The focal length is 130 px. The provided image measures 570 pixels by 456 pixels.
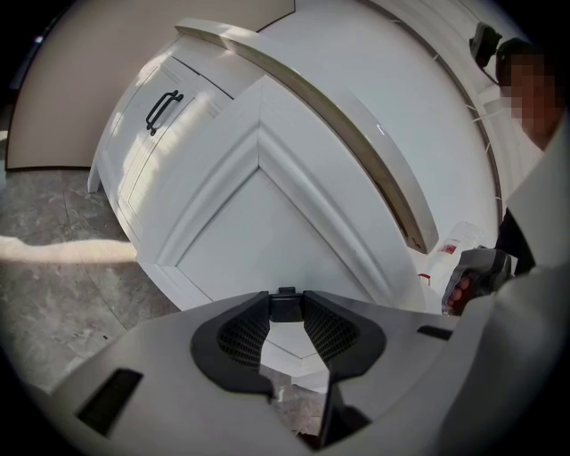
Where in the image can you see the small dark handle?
(285, 305)

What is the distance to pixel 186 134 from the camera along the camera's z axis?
0.736 feet

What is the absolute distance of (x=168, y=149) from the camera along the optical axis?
0.230 meters

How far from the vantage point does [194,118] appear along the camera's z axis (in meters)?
0.216

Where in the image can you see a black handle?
[163,109]
